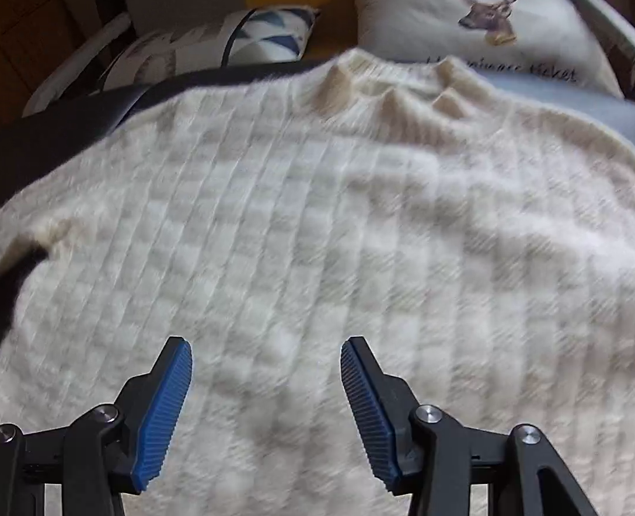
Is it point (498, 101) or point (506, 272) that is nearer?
point (506, 272)

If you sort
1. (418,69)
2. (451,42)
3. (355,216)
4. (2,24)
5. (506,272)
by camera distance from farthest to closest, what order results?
1. (2,24)
2. (451,42)
3. (418,69)
4. (355,216)
5. (506,272)

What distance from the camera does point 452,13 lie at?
48.5cm

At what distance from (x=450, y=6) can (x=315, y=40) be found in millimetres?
330

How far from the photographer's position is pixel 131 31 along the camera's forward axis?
794 millimetres

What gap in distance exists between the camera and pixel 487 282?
0.17m

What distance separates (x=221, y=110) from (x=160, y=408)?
0.834 ft

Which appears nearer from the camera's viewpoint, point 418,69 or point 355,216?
point 355,216

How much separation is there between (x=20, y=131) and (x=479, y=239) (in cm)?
67.2

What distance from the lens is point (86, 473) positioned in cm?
4.9

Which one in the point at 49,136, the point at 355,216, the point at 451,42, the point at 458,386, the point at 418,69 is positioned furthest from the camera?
the point at 451,42

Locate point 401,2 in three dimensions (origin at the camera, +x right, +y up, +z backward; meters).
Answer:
(0.171, 0.457, -0.521)

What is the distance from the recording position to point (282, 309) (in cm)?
17.5

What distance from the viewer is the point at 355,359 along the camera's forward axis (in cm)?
10.7

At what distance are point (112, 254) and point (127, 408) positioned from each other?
6.53 inches

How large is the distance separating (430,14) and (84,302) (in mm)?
647

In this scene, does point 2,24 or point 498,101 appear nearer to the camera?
point 498,101

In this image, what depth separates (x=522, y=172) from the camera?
19.9 centimetres

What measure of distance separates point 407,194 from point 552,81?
24.1cm

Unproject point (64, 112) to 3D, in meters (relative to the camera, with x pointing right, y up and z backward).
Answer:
(-0.369, 0.218, -0.404)

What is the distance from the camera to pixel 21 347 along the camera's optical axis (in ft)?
0.57

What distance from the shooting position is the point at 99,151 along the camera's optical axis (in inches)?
10.86

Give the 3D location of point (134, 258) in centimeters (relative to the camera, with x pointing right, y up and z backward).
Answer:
(-11.4, -0.1, -20.4)
